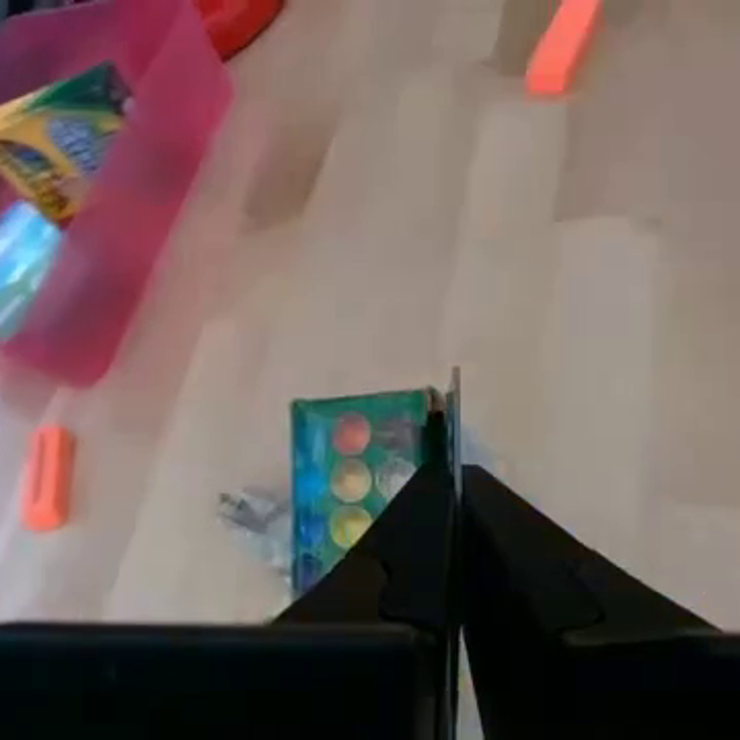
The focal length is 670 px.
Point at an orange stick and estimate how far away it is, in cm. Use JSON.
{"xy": [46, 490], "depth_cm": 35.1}
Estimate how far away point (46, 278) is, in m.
0.337
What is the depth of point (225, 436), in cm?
33.7
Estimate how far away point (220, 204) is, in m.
0.412
